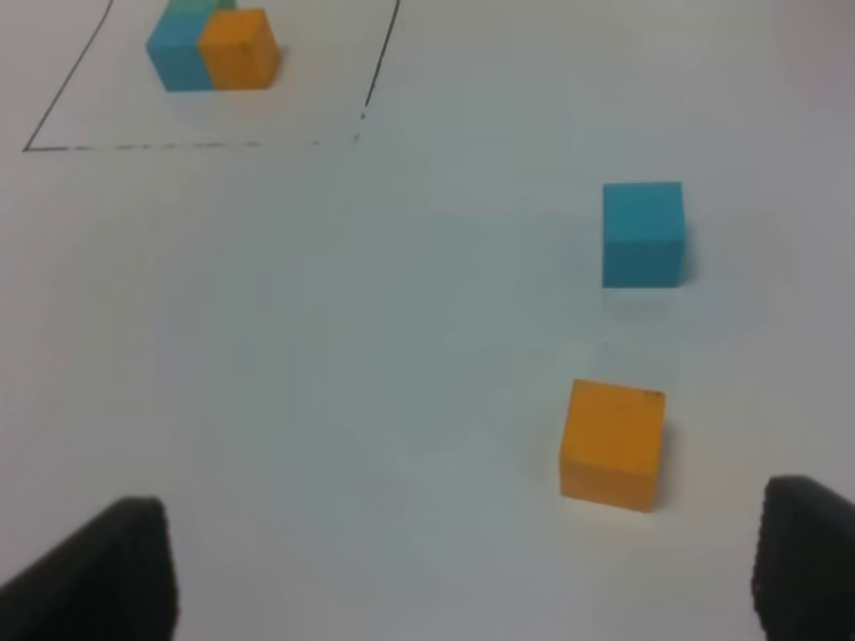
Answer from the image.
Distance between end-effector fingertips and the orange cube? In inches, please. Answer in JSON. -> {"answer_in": 9.4}
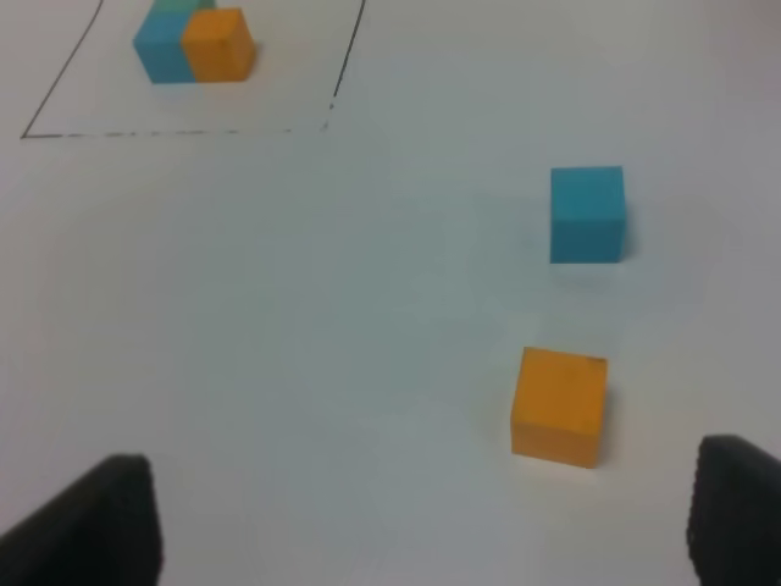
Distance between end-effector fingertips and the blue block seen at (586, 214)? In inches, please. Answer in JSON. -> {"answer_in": 12.5}
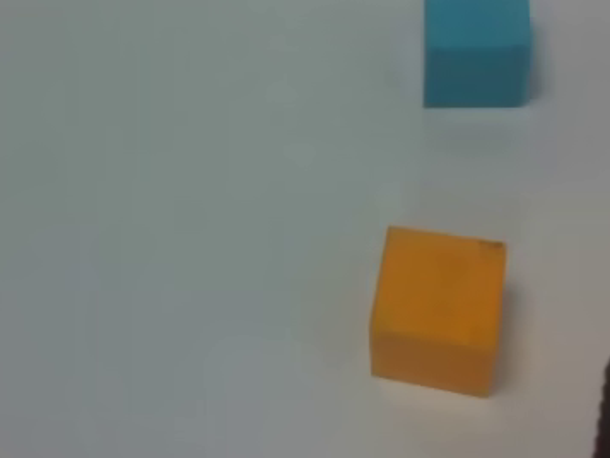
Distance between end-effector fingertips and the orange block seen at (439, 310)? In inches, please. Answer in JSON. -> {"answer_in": 9.5}
